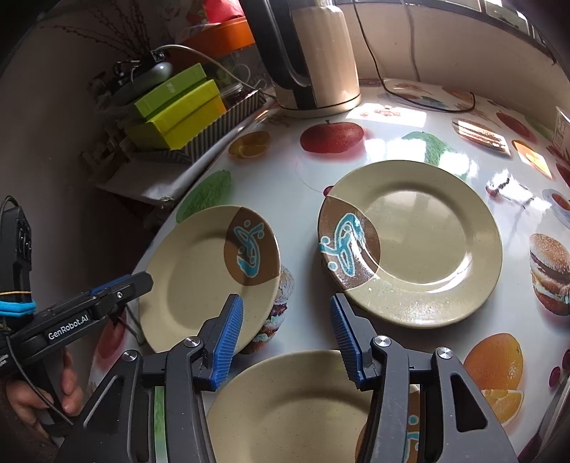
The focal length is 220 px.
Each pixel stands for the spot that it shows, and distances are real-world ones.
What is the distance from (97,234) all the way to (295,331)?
0.951m

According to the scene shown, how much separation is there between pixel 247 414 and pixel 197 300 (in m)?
0.099

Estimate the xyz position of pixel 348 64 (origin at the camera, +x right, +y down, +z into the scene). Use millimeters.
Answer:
(93, -260, 232)

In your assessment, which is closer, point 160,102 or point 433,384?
point 433,384

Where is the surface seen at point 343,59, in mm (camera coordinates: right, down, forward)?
(83, -258, 221)

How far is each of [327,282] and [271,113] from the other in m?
0.331

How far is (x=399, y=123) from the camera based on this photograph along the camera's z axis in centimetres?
23.5

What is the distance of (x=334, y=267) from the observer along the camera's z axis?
0.136 meters

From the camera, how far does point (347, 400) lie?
102 millimetres

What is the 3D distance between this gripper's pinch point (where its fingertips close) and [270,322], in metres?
0.031

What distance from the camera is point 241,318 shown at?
0.110 m

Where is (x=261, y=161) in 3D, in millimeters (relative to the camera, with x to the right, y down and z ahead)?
(-29, -101, 260)

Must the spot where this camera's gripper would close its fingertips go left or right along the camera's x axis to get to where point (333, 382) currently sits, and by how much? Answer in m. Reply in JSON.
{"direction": "right", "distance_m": 0.027}

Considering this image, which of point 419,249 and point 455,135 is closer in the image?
point 419,249

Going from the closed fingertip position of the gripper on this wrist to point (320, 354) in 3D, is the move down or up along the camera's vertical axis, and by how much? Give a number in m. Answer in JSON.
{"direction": "down", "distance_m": 0.029}

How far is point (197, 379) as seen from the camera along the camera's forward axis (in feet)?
0.203

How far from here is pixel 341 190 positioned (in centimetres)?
17.2

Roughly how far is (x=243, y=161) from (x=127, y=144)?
1.570ft

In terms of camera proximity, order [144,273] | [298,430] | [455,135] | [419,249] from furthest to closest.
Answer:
[455,135], [144,273], [419,249], [298,430]

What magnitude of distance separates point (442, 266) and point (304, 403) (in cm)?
12.9

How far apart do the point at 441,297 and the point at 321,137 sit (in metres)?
0.229

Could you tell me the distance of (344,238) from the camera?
150 mm

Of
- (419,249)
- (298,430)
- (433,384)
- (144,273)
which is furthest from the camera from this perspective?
(144,273)

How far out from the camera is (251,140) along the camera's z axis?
0.299m

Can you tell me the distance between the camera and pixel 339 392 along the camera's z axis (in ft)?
0.344

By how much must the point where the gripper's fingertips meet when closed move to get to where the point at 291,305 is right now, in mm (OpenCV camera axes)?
(4, 8, 23)
